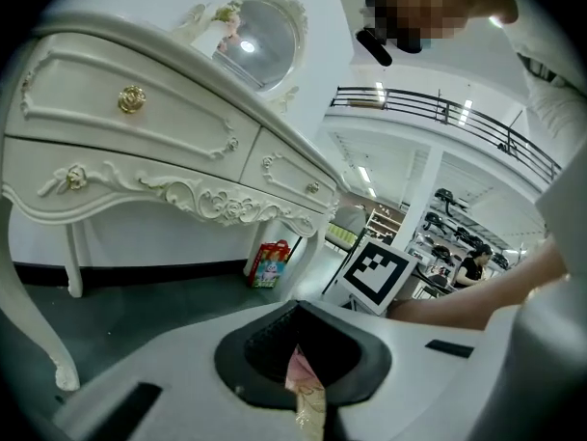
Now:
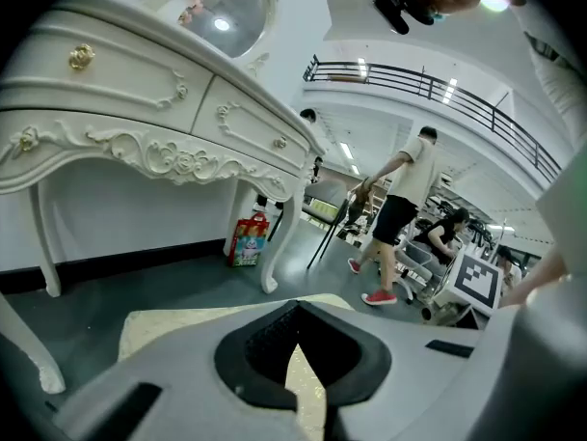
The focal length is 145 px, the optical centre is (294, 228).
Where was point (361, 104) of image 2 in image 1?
[380, 130]
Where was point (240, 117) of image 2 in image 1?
[282, 166]
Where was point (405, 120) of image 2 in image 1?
[422, 145]
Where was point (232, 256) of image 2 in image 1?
[252, 277]
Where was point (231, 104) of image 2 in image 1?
[275, 155]
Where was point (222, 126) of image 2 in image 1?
[266, 176]
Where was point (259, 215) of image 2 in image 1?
[282, 242]
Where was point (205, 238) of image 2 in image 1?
[227, 258]
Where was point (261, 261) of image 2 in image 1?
[279, 285]
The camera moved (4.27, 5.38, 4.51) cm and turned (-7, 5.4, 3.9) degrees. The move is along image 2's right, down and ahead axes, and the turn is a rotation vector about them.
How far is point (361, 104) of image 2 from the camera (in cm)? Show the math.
Match in image 1: (380, 130)
Lens distortion: too large to triangulate
Depth ~ 196.9 cm
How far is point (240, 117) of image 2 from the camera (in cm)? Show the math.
Match in image 1: (282, 166)
Lens distortion: too large to triangulate
Depth ~ 24.4 cm
